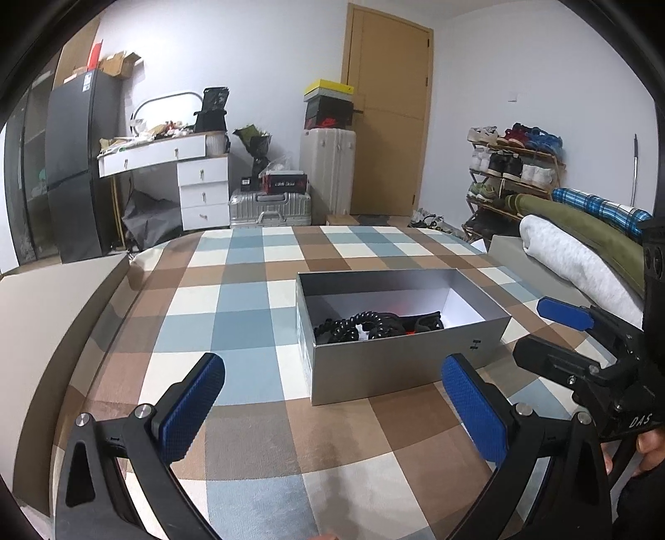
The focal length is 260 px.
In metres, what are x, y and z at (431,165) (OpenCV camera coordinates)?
(0.919, -1.104, 2.080)

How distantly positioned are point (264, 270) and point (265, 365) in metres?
0.18

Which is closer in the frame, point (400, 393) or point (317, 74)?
point (400, 393)

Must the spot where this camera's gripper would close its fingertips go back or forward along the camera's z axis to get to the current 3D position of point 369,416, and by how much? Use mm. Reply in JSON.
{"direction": "forward", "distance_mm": 41}

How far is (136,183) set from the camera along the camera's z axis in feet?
4.87

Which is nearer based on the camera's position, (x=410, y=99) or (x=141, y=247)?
(x=141, y=247)

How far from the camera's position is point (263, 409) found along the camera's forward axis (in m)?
0.17

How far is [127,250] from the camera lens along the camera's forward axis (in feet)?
4.49

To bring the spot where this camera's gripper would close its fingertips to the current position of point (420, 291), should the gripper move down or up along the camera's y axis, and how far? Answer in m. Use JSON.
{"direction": "up", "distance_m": 0.027}

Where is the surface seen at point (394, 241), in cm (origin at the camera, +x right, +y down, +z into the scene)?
(12.9, -8.9, 51.6)

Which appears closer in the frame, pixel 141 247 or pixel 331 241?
pixel 331 241

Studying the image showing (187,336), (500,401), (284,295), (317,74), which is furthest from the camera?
(317,74)

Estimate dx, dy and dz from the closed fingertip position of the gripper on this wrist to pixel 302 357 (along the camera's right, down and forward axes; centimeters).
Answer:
(-2.5, 2.7, 7.7)

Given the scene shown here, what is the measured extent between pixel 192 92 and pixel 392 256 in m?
1.93

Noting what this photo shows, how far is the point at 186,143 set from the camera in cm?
117.1

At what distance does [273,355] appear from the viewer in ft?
0.72

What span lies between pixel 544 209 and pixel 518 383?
0.34 metres

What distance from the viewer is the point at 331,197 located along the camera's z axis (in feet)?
5.25

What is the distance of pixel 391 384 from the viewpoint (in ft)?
0.61

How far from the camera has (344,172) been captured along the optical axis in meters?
1.55

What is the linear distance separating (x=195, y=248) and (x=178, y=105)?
1.74m

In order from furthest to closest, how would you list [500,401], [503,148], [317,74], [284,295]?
1. [317,74]
2. [503,148]
3. [284,295]
4. [500,401]

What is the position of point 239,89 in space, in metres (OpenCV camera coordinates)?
(-0.693, -1.448, 1.400)

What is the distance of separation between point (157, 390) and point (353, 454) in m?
0.16

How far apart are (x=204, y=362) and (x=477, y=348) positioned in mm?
206

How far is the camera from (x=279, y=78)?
4.728 ft

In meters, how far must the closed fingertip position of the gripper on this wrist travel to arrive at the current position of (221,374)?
0.06
